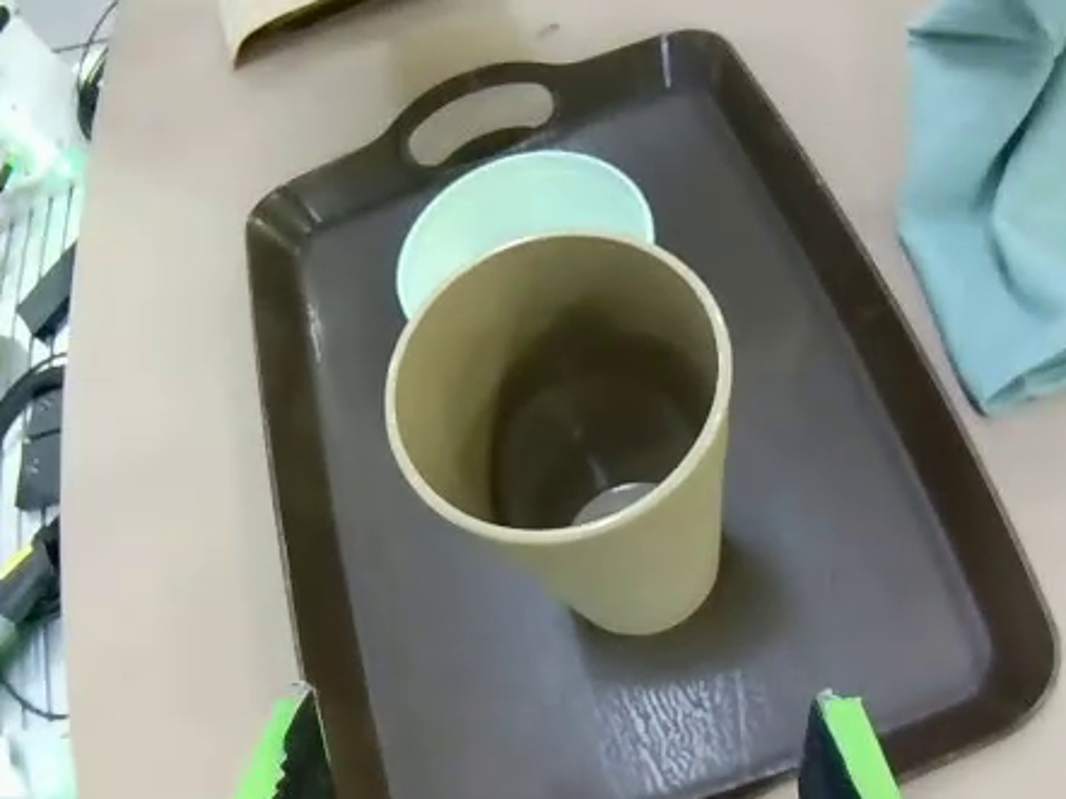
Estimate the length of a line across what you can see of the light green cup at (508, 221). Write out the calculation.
Real size ≈ 10.8 cm
Opposite edges: (401, 254), (633, 183)
Size in pixels = sqrt((633 - 401)^2 + (254 - 183)^2) = 243 px
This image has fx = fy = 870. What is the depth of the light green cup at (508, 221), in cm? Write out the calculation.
Depth = focal length * real size / size in pixels = 870 * 10.8 / 243 = 38.7 cm
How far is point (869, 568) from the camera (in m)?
0.330
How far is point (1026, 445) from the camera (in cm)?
33.4
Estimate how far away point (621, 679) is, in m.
0.338
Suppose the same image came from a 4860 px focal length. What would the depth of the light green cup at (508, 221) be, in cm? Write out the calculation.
Depth = focal length * real size / size in pixels = 4860 * 10.8 / 243 = 216.0 cm
